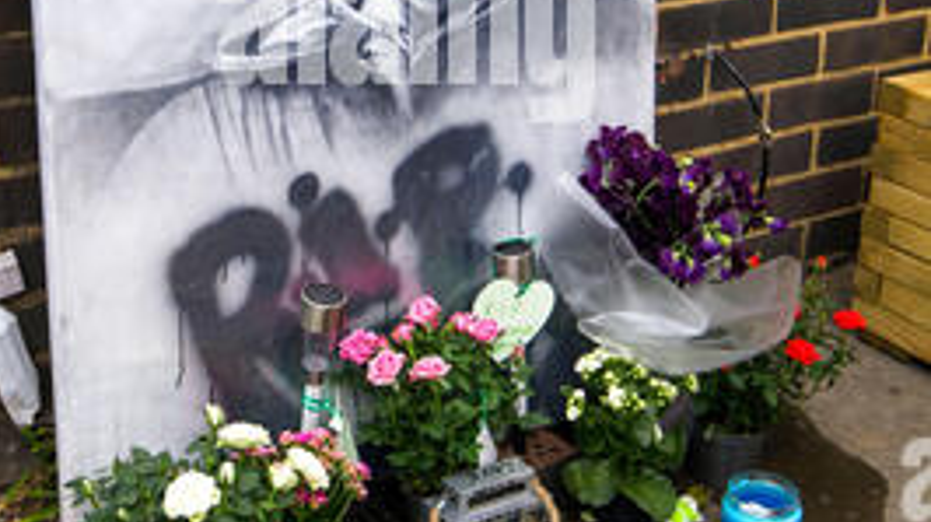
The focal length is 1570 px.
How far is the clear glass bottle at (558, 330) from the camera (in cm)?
308.0
